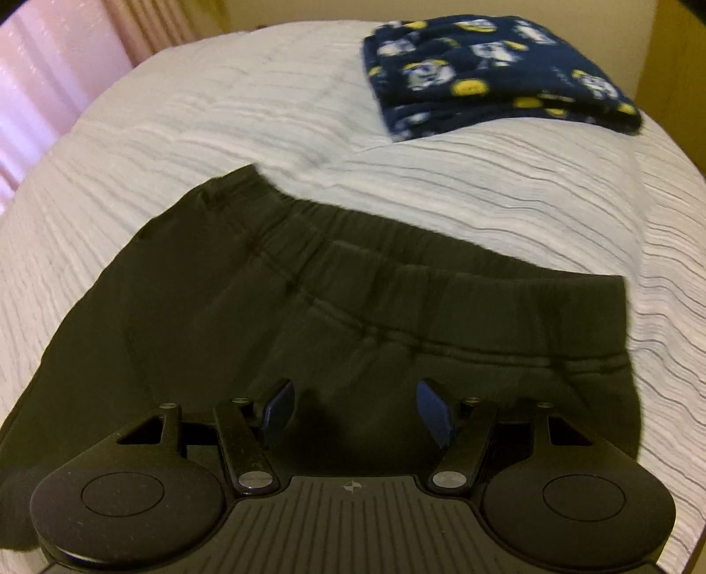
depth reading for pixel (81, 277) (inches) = 12
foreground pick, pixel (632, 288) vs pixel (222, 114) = pixel (632, 288)
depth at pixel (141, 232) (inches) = 11
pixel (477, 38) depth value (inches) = 10
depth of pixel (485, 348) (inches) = 6
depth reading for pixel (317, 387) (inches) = 7
